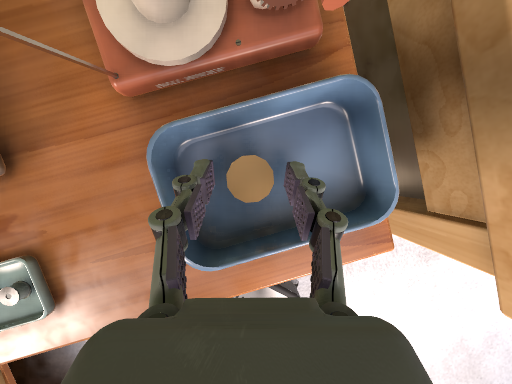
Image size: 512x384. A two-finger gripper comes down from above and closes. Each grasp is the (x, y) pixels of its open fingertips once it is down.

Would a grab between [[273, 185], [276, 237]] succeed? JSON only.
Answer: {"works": false, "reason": "finger_hits_object"}

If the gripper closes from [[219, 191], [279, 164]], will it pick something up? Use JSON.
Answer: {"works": true}

